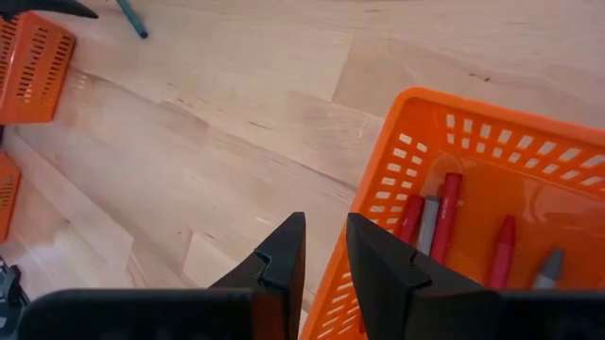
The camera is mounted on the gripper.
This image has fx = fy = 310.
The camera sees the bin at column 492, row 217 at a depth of 15.4 centimetres.
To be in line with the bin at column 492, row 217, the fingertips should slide 8.6 centimetres right.
